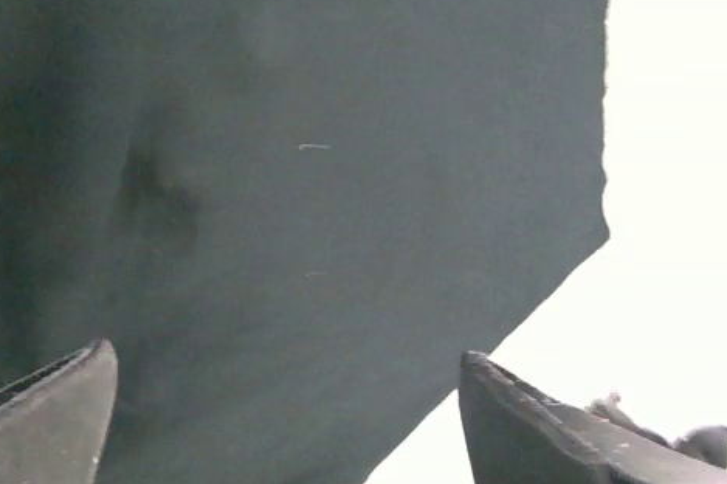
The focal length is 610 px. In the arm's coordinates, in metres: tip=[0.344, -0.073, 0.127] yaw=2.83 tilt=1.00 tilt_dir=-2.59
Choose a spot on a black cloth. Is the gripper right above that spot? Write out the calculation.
Black cloth: pixel (72, 115)
Going straight down, the gripper lands at: (90, 298)
Offset right in the image ≈ -0.001 m
Offset up in the image ≈ 0.065 m
Image right, in the arm's axes = (cos(yaw), sin(yaw)) = (cos(2.83), sin(2.83)) = (-0.952, 0.307)
Image up, in the arm's axes = (-sin(yaw), cos(yaw)) = (-0.307, -0.952)
Move = offset right · image right + offset up · image up = -0.001 · (-0.952, 0.307) + 0.065 · (-0.307, -0.952) = (-0.019, -0.062) m
New position = tip + move = (0.344, -0.073) + (-0.019, -0.062) = (0.325, -0.135) m
Distance to move = √((-0.019)² + (-0.062)²) = 0.065 m
Lined up (within 0.02 m)? 0.065 ≥ 0.02, so no
